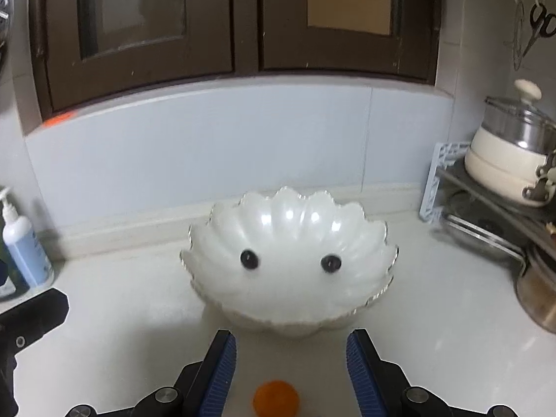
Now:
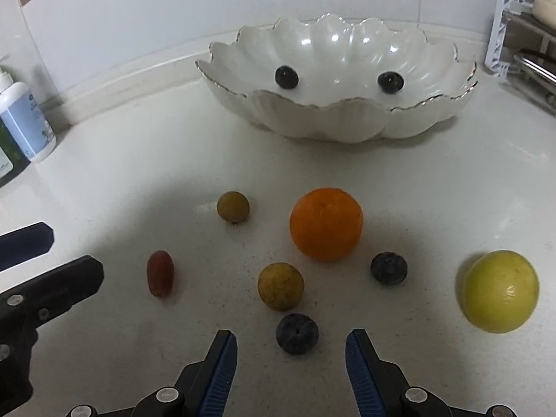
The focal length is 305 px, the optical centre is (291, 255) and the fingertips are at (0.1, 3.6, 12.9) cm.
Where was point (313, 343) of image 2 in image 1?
out of view
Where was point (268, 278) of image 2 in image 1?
out of view
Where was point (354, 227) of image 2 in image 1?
[294, 408]
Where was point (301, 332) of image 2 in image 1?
out of view
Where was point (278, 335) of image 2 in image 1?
out of view
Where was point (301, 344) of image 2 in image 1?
out of view
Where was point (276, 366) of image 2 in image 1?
out of view
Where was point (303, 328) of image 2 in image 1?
out of view
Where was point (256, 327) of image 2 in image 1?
out of view
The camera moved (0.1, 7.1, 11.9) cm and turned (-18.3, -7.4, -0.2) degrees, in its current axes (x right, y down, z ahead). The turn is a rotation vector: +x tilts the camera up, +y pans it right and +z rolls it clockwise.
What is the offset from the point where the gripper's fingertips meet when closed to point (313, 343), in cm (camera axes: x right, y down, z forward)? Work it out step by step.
Same point in image 1: out of view, so can't triangulate
Depth by eye ~ 15.6 cm
Right of the camera ~ 1.2 cm
Down from the camera ~ 4.7 cm
From the fingertips = (right, down, depth) - fingertips = (1.2, 4.7, 15.6) - (0.1, 3.6, 12.9) = (1.1, 1.1, 2.7) cm
Would closing now pinch that exact spot? no
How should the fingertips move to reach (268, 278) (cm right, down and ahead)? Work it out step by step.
Same point in image 1: out of view, so can't triangulate
Depth by eye ~ 16.6 cm
Right of the camera = (x - centre x) * depth / focal length = (268 - 291) * 16.6 / 305 = -1.3 cm
Down from the camera = (y - centre y) * depth / focal length = (278 - 255) * 16.6 / 305 = 1.3 cm
From the fingertips = (right, down, depth) - fingertips = (-1.3, 1.3, 16.6) - (0.1, 3.6, 12.9) = (-1.4, -2.3, 3.7) cm
Would closing now pinch that exact spot? no
